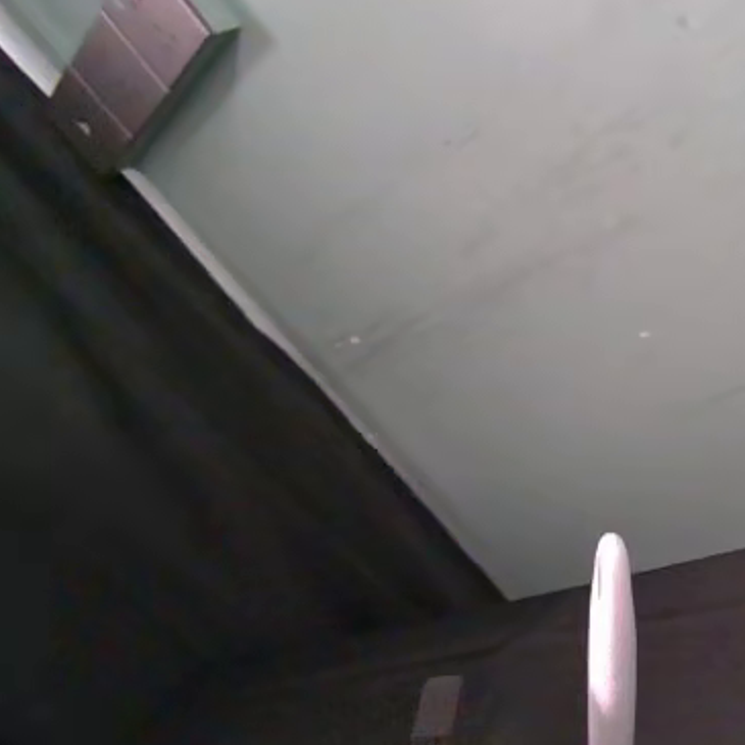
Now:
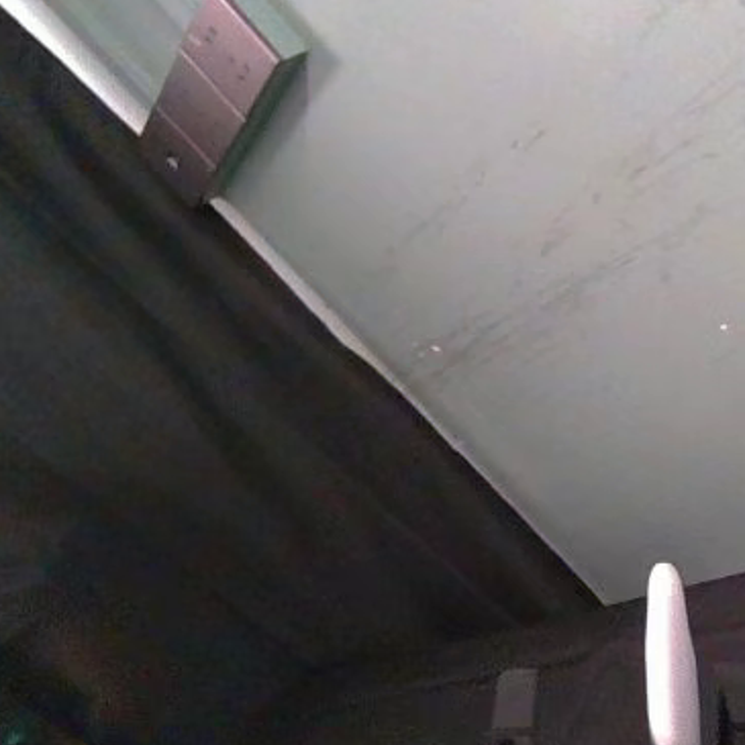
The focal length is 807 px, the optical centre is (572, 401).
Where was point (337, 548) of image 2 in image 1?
[240, 537]
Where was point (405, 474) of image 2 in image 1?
[315, 465]
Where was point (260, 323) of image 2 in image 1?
[170, 302]
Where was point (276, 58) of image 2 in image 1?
[207, 30]
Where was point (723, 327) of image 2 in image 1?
[642, 335]
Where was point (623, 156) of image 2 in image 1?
[556, 160]
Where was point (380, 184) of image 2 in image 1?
[307, 169]
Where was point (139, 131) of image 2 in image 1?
[49, 92]
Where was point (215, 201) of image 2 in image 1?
[128, 171]
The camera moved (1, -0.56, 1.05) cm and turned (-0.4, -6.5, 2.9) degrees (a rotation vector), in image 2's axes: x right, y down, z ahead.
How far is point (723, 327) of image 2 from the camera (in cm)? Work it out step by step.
Same point in image 1: (642, 335)
Lens distortion: small
Without the rotation = (642, 335) rotated by (0.4, 6.5, -2.9) degrees = (732, 322)
Disparity in x = 732 - 723 = 9 px, too small to triangulate
Depth ≈ 72.9 cm
